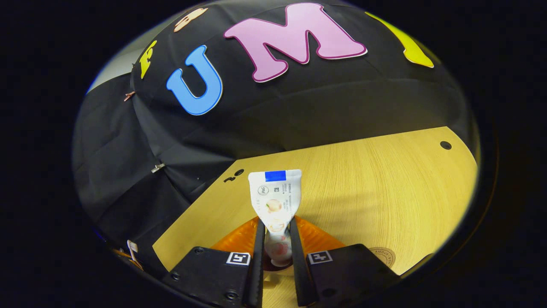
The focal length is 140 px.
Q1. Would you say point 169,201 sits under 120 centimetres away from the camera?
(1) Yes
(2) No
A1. 1

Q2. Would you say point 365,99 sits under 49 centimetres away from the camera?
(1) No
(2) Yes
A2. 2

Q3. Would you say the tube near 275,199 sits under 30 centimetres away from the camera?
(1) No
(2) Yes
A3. 2

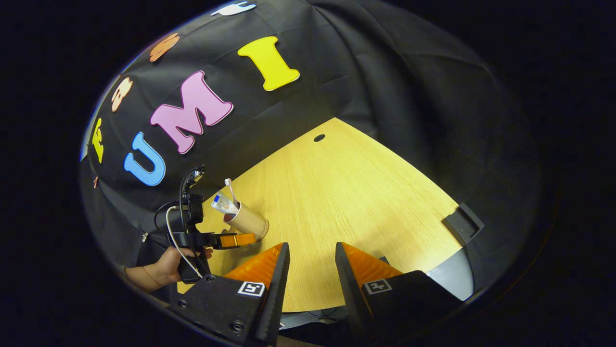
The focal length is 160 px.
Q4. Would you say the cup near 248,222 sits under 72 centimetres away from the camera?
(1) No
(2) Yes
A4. 2

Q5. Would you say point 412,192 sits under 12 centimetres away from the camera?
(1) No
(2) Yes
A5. 1

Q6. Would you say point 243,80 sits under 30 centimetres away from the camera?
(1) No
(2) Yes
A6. 1

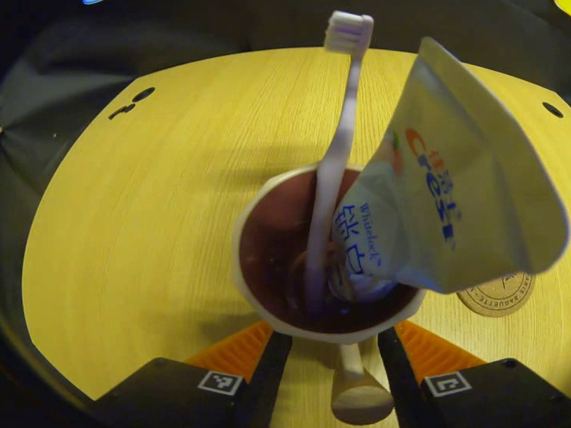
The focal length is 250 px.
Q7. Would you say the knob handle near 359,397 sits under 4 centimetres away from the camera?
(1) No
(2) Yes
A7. 1

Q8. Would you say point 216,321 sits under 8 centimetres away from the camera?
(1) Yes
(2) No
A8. 2

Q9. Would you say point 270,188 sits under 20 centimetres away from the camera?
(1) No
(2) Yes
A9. 2

